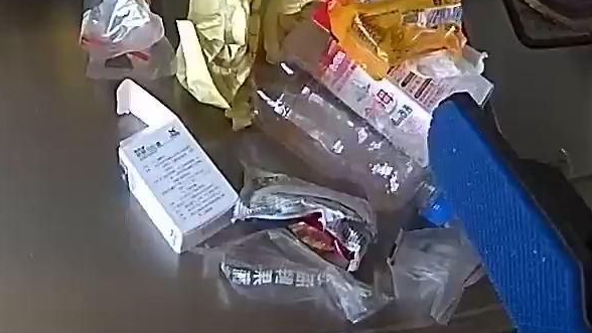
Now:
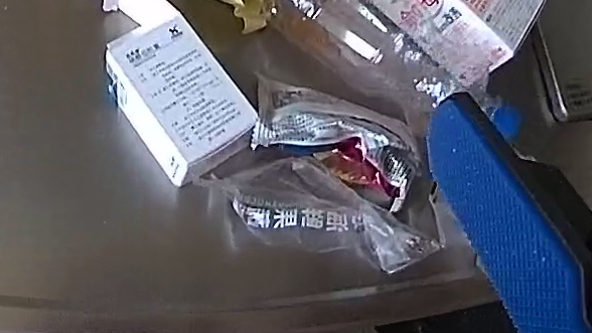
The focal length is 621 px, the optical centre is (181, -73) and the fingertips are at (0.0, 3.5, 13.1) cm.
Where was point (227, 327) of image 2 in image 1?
out of view
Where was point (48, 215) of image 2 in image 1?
[71, 276]
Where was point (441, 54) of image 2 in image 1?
[399, 142]
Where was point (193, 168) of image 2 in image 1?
[188, 238]
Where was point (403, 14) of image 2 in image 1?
[366, 110]
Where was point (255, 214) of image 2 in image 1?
[239, 274]
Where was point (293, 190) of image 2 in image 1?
[270, 255]
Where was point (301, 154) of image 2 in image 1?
[275, 226]
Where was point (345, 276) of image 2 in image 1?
[319, 323]
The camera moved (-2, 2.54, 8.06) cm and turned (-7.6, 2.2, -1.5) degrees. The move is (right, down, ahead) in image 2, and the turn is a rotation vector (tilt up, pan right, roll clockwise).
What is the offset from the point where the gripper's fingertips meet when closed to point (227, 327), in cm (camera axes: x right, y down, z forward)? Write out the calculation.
Same point in image 1: out of view, so can't triangulate
Depth by eye ≈ 25.8 cm
Right of the camera ≈ 2.2 cm
Down from the camera ≈ 19.6 cm
Offset = (right, down, depth) − fingertips = (2.2, 19.6, 25.8) − (0.0, 3.5, 13.1) = (2.2, 16.1, 12.7) cm
Between the fingers? no
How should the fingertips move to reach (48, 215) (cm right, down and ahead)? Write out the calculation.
Same point in image 1: (71, 276)
Lens distortion: too large to triangulate
Depth by eye ≈ 28.5 cm
Right of the camera ≈ -6.7 cm
Down from the camera ≈ 14.6 cm
Offset = (right, down, depth) − fingertips = (-6.7, 14.6, 28.5) − (0.0, 3.5, 13.1) = (-6.7, 11.1, 15.4) cm
Between the fingers? no
